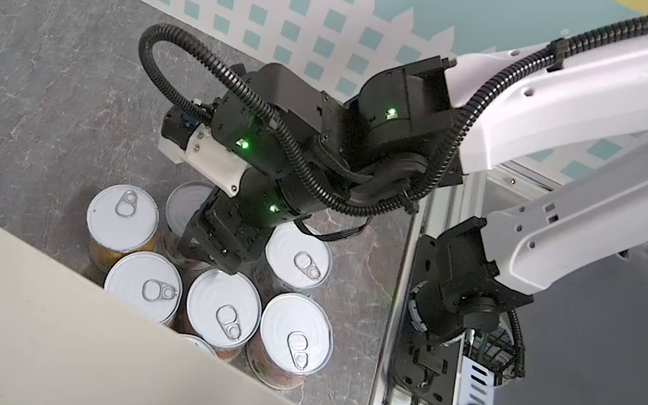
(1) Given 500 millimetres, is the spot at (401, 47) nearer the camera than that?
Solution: No
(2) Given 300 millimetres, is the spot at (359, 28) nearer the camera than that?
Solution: No
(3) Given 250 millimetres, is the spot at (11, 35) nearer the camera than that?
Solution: No
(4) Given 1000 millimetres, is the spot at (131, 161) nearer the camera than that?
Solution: Yes
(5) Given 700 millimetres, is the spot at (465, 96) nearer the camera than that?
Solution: Yes
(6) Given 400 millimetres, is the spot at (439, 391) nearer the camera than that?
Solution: No
